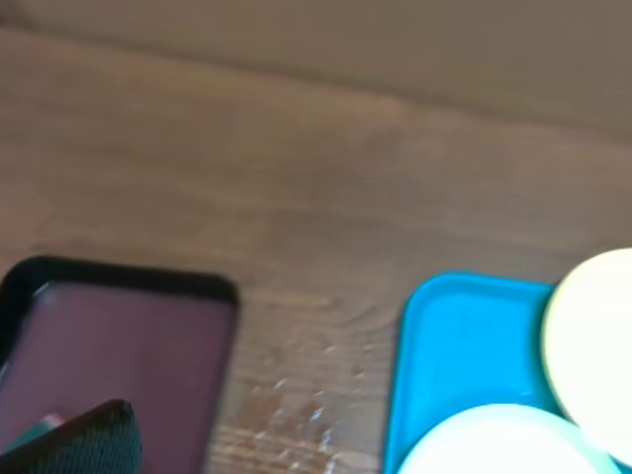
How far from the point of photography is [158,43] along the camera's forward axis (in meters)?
0.62

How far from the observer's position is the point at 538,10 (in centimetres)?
45.1

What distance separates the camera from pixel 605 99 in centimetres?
50.8

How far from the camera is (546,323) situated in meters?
0.40

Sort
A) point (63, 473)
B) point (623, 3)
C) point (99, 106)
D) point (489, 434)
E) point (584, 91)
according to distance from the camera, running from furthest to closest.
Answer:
point (99, 106) → point (584, 91) → point (623, 3) → point (489, 434) → point (63, 473)

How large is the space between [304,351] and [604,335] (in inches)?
10.13

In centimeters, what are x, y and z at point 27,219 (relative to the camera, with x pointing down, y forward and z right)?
(-1.6, 51.1, -25.8)

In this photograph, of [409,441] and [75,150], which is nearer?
[409,441]

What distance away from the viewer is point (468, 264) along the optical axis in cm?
46.7

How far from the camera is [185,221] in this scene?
0.50 metres

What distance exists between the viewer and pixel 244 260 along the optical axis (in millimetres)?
479

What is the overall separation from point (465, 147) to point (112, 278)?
0.36 m

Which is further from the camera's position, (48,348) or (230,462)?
(48,348)

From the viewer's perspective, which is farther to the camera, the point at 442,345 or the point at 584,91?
the point at 584,91

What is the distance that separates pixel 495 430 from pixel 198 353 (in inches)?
9.55

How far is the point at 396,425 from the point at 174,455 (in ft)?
0.55

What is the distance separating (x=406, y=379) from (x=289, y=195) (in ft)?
0.68

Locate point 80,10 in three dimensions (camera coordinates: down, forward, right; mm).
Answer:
(-248, 610, -254)

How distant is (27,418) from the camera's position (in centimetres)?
41.8

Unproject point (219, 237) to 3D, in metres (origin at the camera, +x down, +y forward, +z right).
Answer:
(0.000, 0.493, -0.086)

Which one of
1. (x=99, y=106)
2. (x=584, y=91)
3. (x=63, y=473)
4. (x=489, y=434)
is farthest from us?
(x=99, y=106)

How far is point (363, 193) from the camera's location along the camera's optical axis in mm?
509

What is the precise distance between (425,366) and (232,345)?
0.16m
